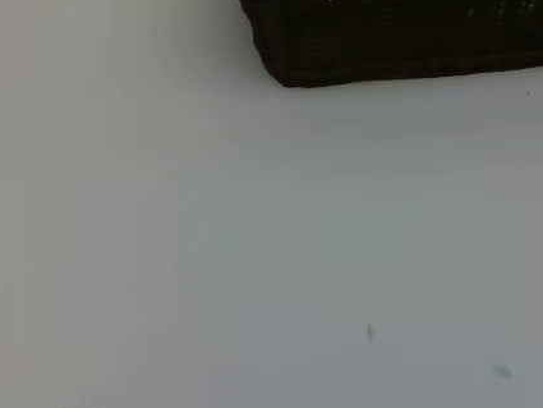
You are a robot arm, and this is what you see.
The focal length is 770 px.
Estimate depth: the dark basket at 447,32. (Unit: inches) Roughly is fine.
18in
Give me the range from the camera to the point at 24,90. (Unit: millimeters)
523mm
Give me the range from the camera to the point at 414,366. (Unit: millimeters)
391mm
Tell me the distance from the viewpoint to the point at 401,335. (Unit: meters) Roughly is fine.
0.40m
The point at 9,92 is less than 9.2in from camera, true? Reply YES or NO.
NO
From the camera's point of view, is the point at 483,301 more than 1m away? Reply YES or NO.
NO
